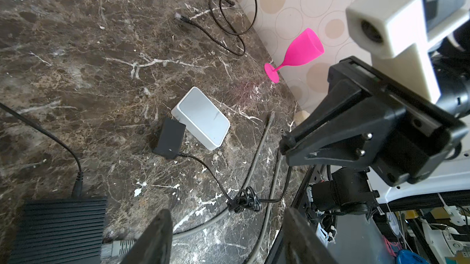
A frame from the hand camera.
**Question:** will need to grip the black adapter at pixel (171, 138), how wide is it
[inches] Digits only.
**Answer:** 1.3

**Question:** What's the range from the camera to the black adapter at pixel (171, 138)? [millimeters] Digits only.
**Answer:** 297

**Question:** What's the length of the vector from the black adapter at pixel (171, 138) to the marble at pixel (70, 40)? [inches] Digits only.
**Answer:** 7.7

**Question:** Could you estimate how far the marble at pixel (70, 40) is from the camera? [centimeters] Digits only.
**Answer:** 28.1

